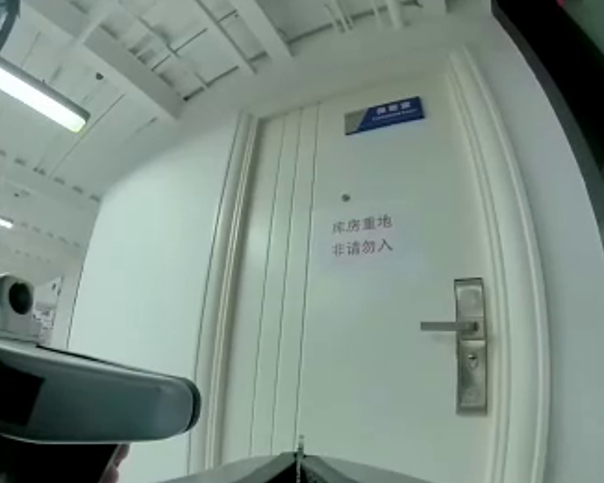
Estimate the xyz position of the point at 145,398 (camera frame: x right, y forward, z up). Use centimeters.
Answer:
(-5.8, 8.2, -5.4)

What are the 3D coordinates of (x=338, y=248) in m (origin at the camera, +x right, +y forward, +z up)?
(0.112, 0.877, -0.021)

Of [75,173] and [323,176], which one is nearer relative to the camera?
[323,176]

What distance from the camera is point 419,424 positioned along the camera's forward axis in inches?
21.37

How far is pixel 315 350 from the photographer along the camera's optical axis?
75.2 cm

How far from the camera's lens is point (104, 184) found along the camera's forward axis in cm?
265.1

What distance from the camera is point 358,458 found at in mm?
557

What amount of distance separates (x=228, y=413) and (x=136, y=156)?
193.4 cm

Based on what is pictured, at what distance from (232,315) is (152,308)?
43.1 centimetres

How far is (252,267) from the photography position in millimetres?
995

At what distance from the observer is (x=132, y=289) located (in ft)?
4.04

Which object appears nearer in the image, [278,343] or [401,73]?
[278,343]

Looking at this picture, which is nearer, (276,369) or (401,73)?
(276,369)

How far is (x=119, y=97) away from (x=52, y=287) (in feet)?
12.95

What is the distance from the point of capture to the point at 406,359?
63.6 centimetres

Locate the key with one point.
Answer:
(299, 450)

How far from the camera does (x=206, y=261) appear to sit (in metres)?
1.05

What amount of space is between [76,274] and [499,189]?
16.016 feet
